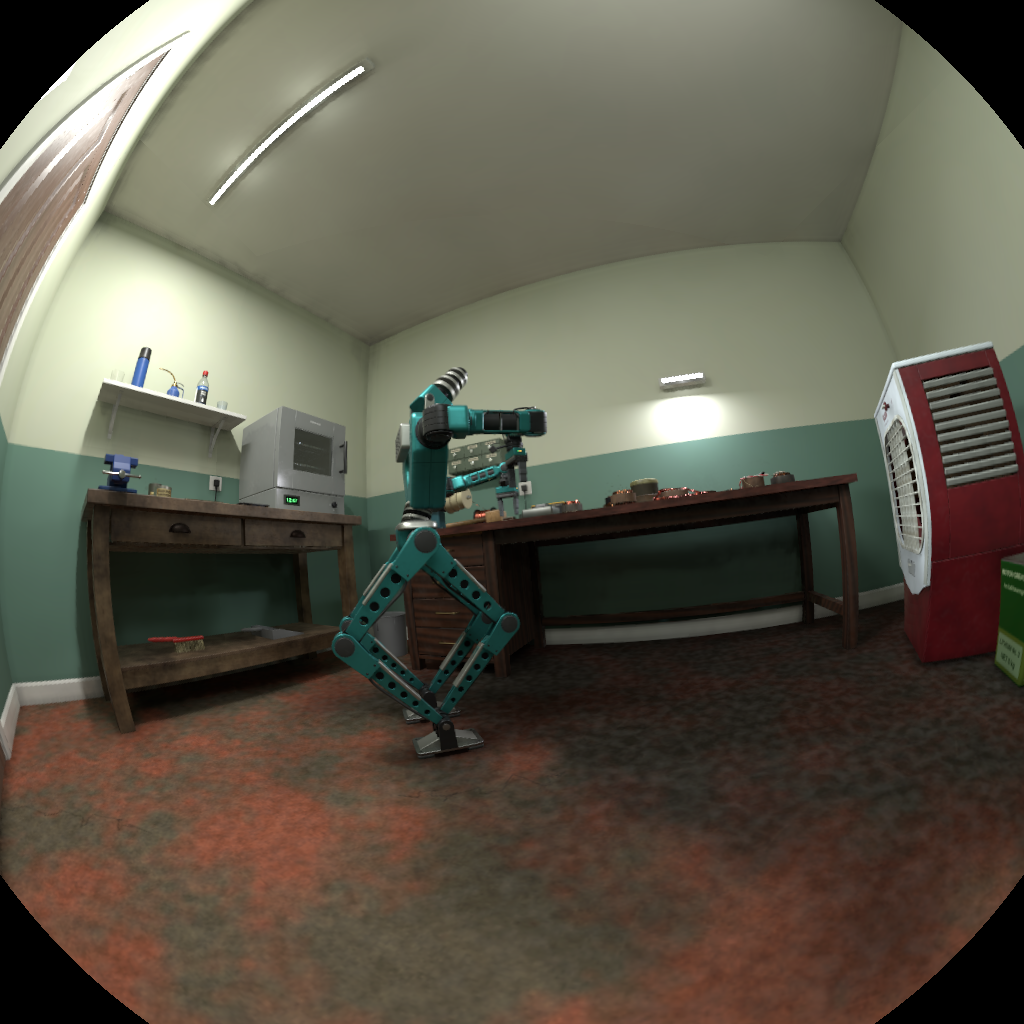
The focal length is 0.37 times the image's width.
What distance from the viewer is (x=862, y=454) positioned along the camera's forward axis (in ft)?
5.231

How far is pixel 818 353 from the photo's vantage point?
1.720 metres

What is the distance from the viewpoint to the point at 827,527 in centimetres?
168.3

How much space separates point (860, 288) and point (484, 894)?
3.599 meters

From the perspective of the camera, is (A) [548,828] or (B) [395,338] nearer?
(A) [548,828]

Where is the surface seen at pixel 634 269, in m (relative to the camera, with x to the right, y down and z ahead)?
(0.880, -1.742, 2.232)

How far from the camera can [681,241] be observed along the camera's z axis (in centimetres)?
200.2

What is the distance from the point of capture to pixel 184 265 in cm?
136.2

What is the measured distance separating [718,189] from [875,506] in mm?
2162

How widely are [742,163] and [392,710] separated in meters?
3.334

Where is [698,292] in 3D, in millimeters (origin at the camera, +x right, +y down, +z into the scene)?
(1266, -1491, 2051)

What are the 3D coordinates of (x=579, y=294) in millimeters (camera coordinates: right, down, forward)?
(485, -1564, 2383)

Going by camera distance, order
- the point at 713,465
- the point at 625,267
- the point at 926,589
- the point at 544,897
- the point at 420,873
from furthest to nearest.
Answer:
1. the point at 625,267
2. the point at 713,465
3. the point at 926,589
4. the point at 420,873
5. the point at 544,897

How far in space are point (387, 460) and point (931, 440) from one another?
3255mm

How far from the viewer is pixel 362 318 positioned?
269.6 cm

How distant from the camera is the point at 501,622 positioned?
114.7 cm

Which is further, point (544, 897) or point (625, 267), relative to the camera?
point (625, 267)

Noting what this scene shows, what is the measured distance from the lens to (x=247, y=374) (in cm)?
194.0

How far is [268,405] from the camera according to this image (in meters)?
2.109

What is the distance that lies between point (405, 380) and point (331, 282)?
3.388ft

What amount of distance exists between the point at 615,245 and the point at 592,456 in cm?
153.7

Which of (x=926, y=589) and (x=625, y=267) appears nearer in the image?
(x=926, y=589)

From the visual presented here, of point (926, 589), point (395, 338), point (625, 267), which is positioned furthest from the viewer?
point (395, 338)
